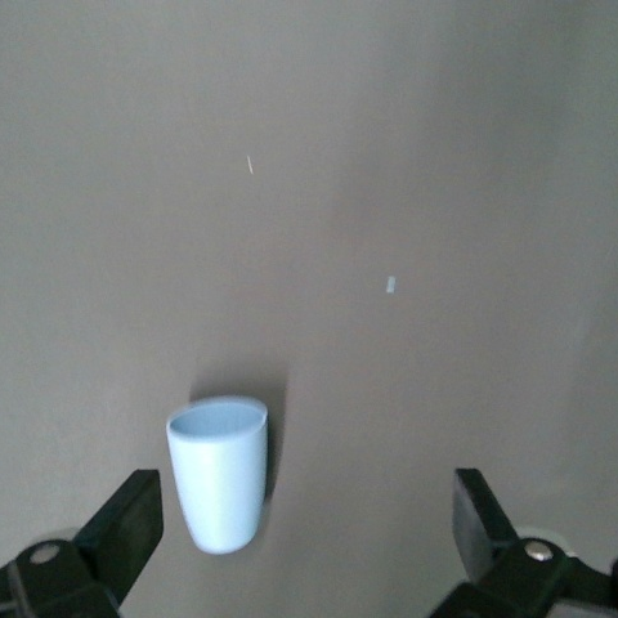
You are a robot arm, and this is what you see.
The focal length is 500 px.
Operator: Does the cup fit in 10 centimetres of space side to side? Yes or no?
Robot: yes
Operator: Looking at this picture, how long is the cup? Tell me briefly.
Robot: close to 13.1 centimetres
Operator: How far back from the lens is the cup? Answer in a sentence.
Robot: The camera is 41.1 centimetres from the cup.
